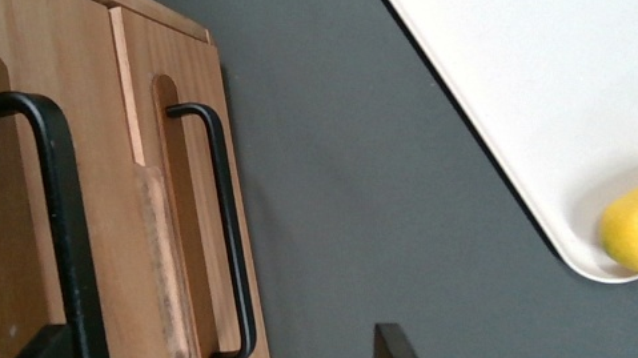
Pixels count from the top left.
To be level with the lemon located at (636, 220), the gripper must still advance 17.1 cm.
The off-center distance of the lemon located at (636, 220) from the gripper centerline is 25.5 cm right.
